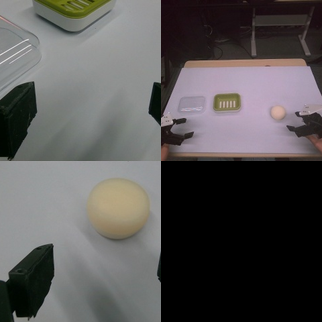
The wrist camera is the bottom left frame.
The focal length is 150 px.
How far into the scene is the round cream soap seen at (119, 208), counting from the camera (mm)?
144 millimeters
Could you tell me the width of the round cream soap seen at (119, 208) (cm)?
6.4 centimeters
